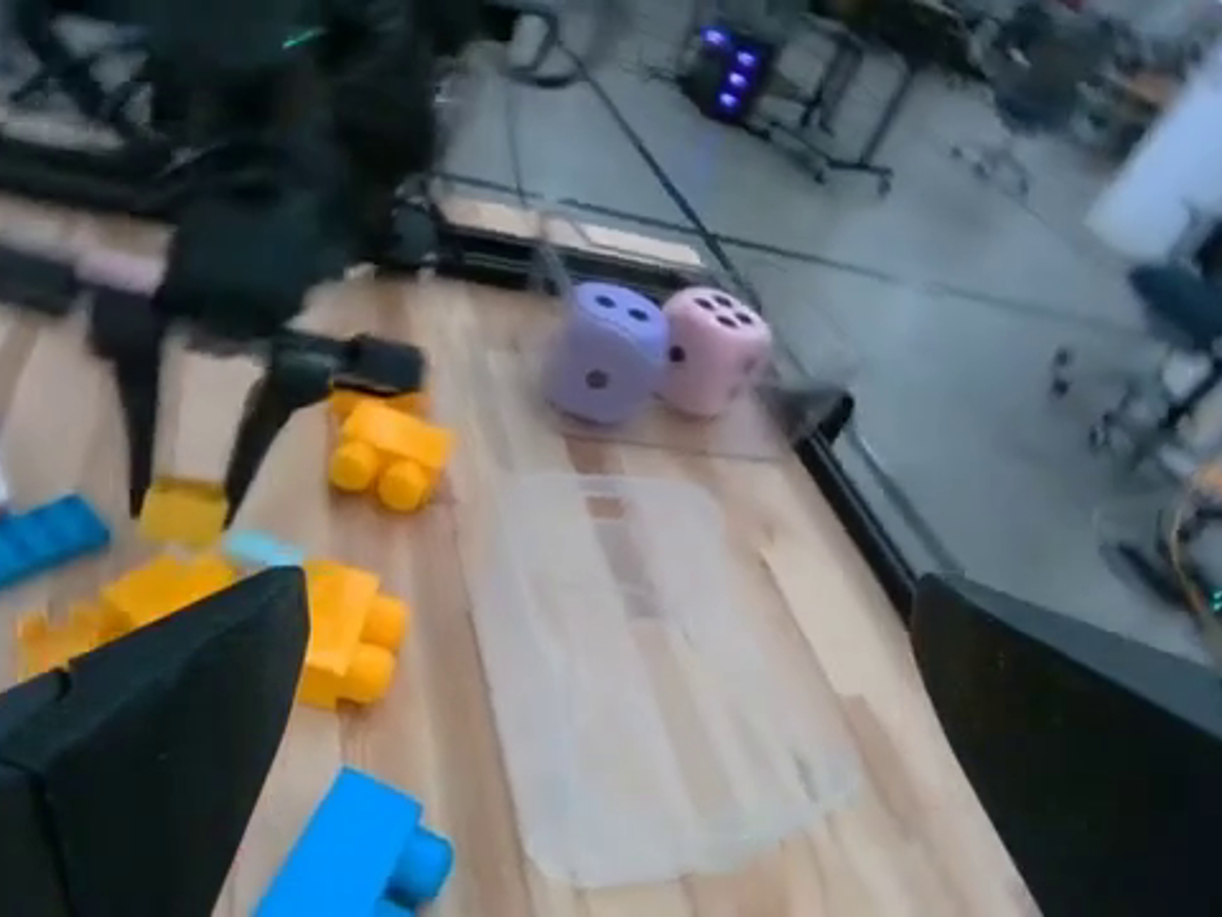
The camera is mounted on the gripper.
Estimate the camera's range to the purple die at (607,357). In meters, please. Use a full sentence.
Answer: The depth of the purple die at (607,357) is 0.612 meters.
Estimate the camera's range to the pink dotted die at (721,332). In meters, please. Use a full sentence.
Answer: The depth of the pink dotted die at (721,332) is 0.653 meters.
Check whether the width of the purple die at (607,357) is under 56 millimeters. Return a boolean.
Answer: false
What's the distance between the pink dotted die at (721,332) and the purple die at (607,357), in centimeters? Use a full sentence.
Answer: The purple die at (607,357) lies at a distance from the pink dotted die at (721,332) of about 10.6 centimeters.
